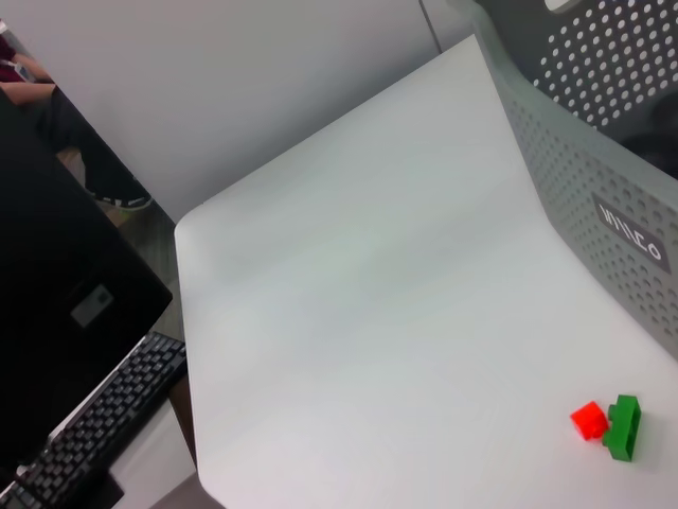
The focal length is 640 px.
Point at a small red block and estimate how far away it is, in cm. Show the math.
Position in the image: (589, 419)
Edge pixels: (579, 430), (604, 414)
Size in the image = sqrt((604 - 579)^2 + (430 - 414)^2) = 30 px
True size: about 1.6 cm
Depth = focal length * true size / size in the image = 640 * 1.6 / 30 = 34.1 cm
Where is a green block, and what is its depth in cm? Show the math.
Position in the image: (622, 414)
Edge pixels: (615, 458), (628, 395)
Size in the image = sqrt((628 - 615)^2 + (458 - 395)^2) = 64 px
True size: about 3.3 cm
Depth = focal length * true size / size in the image = 640 * 3.3 / 64 = 33.0 cm
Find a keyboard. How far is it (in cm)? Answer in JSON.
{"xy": [90, 442], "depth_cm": 83.6}
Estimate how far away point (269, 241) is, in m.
0.642
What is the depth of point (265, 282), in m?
0.597
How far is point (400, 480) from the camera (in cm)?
39.0
